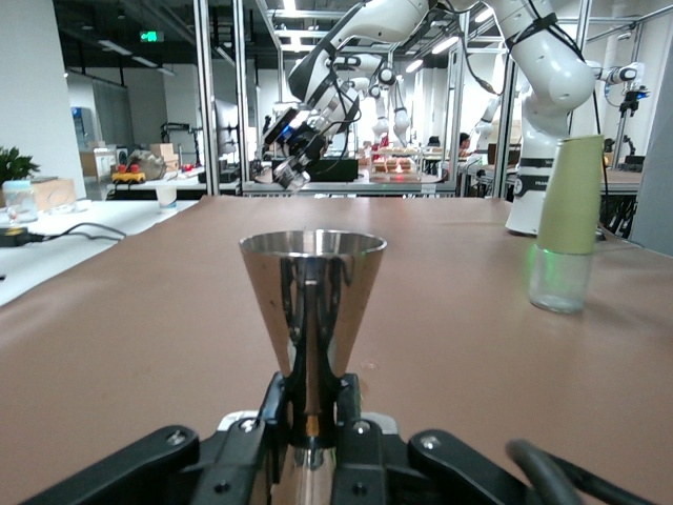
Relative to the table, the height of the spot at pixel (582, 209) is fourteen centimetres.
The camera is twenty-two centimetres above the table.
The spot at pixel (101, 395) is zero centimetres above the table.
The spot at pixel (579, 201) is fifteen centimetres above the table.
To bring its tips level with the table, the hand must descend twelve centimetres.
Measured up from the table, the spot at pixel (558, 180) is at eighteen centimetres.
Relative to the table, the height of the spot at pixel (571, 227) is twelve centimetres.
